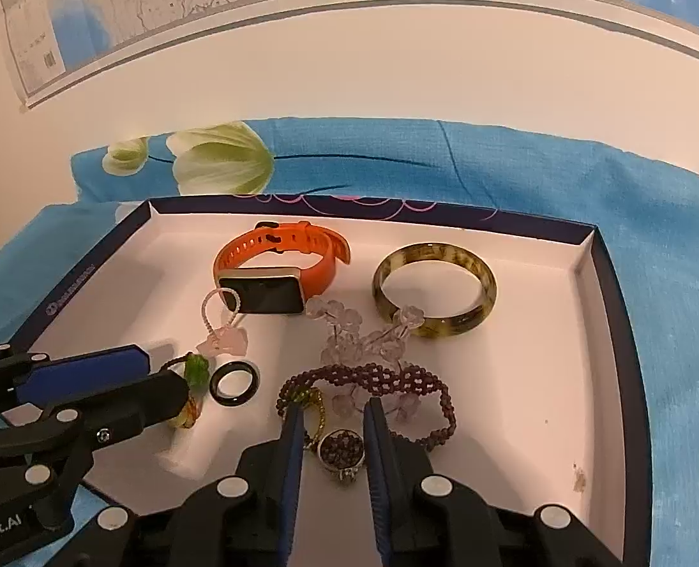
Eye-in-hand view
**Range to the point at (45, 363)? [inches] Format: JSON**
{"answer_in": 4.5}

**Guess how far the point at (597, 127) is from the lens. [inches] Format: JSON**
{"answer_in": 8.9}

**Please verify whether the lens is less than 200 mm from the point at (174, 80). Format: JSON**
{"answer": false}

